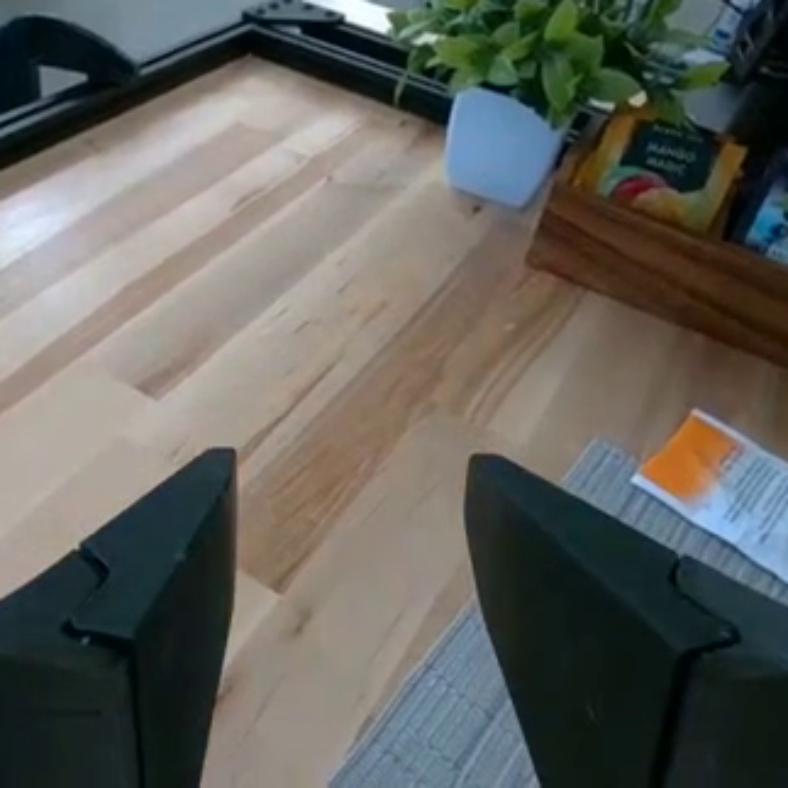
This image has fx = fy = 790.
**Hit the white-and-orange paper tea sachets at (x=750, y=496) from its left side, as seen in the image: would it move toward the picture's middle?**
No

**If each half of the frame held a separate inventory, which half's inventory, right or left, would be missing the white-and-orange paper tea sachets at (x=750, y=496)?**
Left

